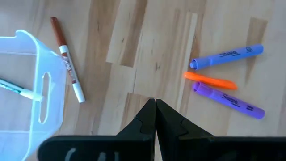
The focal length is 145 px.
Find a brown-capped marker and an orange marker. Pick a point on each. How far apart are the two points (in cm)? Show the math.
Brown-capped marker: pixel (67, 60), depth ~ 22.0 cm
Orange marker: pixel (211, 80), depth ~ 23.3 cm
Difference across the image ~ 22.7 cm
Depth difference = 23.3 - 22.0 = 1.3 cm
Straight-line distance = sqrt(difference across the image**2 + depth difference**2) = sqrt(22.7**2 + 1.3**2) = 22.7 cm
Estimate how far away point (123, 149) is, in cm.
3.5
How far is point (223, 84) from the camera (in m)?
0.234
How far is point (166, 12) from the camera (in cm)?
24.1
